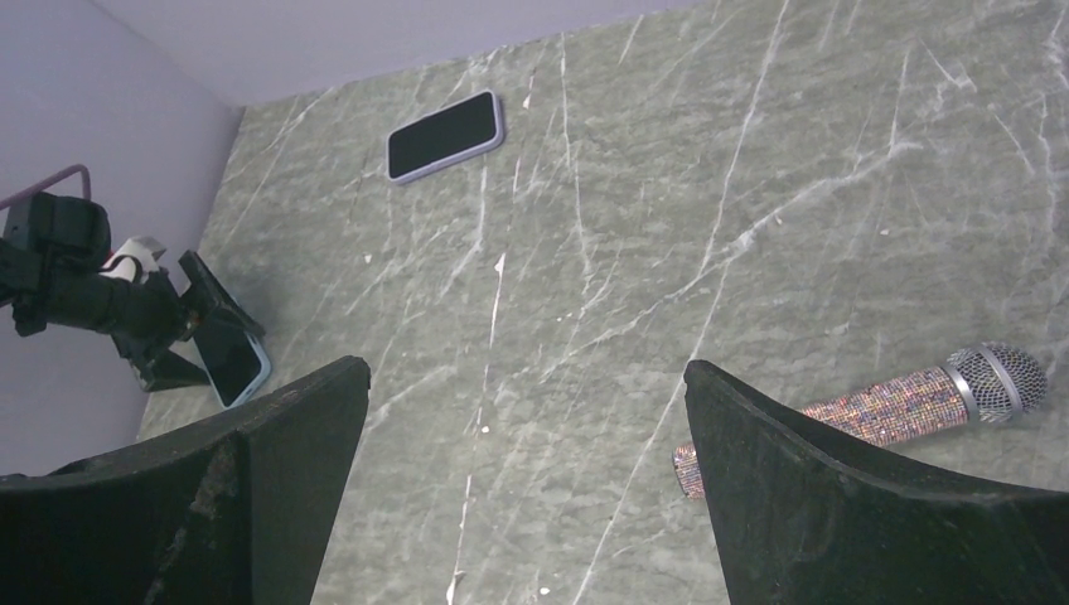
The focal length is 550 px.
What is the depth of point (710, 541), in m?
0.40
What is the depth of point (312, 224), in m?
0.69
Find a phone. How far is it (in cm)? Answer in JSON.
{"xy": [458, 132], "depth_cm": 62.5}
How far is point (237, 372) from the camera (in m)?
0.64
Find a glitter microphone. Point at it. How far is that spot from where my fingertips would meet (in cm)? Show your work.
Where the fingertips would meet: pixel (523, 368), depth ≈ 14.9 cm
Glitter microphone: pixel (985, 387), depth ≈ 32.7 cm
Forward = object depth − fingertip depth = 32.7 − 14.9 = 17.8 cm
Right of the fingertips ≈ 27.2 cm
Down from the fingertips ≈ 3.4 cm
Total distance = √(forward² + right² + down²) = √(17.8² + 27.2² + 3.4²) = 32.7 cm
